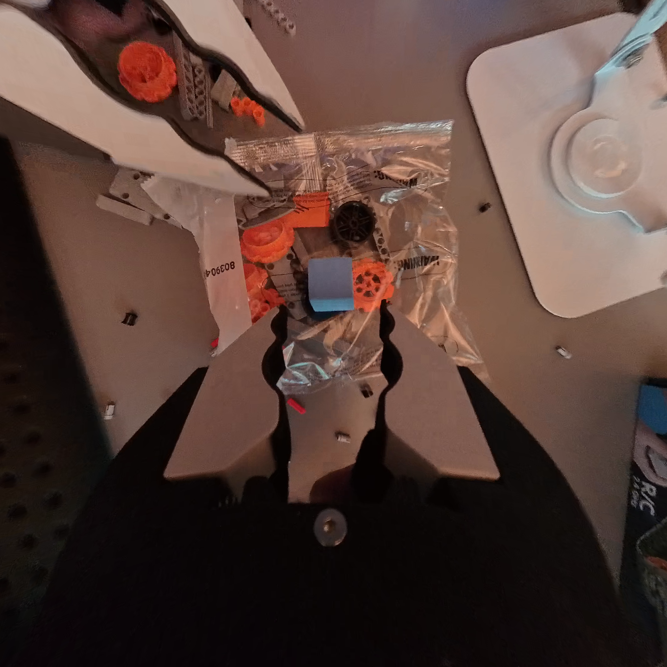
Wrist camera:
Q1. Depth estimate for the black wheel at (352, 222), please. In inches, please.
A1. Roughly 7.9 in.

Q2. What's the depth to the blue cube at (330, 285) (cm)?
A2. About 15.7 cm from the camera.

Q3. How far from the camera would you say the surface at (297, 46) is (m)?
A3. It's 0.220 m away.

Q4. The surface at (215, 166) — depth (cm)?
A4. 12.4 cm, roughly.

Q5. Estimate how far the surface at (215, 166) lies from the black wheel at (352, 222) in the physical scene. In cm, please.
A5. It comes to 10.2 cm.

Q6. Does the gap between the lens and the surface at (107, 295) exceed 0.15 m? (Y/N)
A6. Y.

